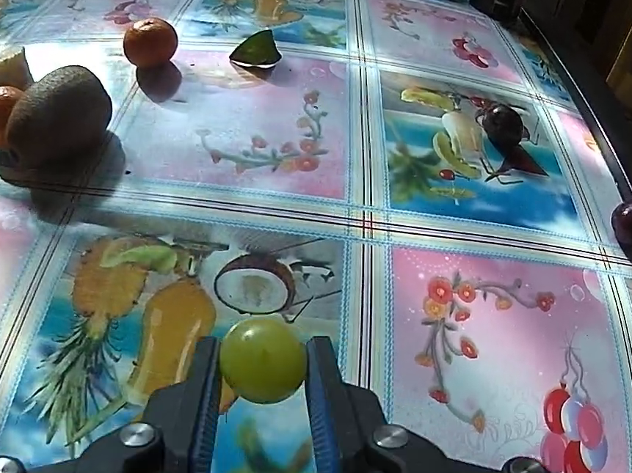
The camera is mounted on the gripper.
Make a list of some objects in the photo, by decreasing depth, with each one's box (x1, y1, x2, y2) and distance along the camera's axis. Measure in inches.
green leaf: [230, 29, 282, 67], 10.7 in
dark purple grape: [482, 103, 526, 150], 9.1 in
brown kiwi fruit: [5, 66, 112, 167], 7.8 in
green leaf: [100, 244, 177, 274], 7.4 in

